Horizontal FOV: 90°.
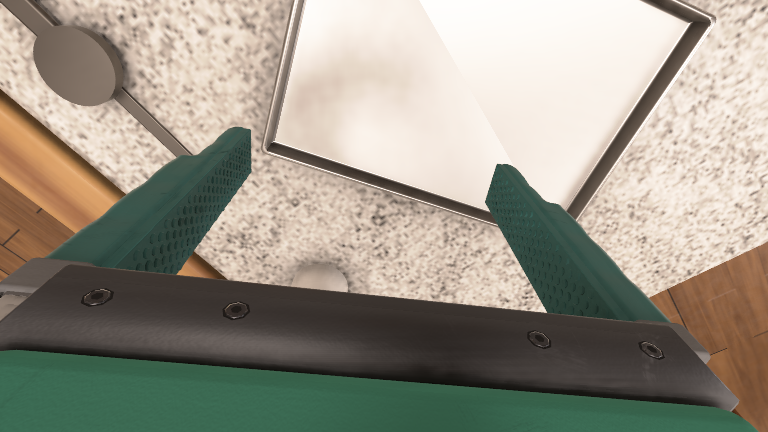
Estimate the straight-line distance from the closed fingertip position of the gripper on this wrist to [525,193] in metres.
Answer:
0.08

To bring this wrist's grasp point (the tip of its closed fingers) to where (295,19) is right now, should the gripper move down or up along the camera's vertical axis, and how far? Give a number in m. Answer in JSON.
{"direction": "up", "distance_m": 0.147}

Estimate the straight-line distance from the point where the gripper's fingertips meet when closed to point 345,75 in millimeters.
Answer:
209

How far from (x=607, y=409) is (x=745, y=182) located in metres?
0.55

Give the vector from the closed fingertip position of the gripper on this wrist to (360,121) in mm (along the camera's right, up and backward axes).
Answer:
(-19, 73, -196)

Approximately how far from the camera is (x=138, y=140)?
1.349 feet

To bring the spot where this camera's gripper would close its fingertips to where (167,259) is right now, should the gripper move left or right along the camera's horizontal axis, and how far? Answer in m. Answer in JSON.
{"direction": "left", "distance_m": 0.061}

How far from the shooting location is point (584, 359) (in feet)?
0.24

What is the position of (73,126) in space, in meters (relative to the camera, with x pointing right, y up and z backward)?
(-0.325, 0.094, -0.403)

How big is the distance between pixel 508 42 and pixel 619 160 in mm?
172

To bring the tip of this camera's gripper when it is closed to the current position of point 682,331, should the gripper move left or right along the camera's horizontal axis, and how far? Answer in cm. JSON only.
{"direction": "right", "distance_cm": 8.3}

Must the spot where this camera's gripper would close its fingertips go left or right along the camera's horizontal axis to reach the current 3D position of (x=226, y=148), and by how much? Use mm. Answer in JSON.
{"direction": "left", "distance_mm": 63}

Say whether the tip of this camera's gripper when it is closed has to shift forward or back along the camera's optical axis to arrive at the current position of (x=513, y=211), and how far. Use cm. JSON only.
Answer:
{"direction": "back", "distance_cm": 2.8}

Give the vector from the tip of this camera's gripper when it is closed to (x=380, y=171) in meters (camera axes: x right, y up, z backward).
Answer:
(0.001, 0.024, -0.223)

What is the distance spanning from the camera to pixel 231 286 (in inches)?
2.99

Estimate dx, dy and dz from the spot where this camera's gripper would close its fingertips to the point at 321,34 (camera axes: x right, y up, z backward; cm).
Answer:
(-5.4, 14.5, -15.5)

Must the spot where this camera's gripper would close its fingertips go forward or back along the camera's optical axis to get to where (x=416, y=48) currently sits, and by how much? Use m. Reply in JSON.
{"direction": "forward", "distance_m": 0.162}

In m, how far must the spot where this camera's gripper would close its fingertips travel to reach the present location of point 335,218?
0.26

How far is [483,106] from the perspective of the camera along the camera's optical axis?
397mm

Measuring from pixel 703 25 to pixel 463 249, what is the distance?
318 millimetres
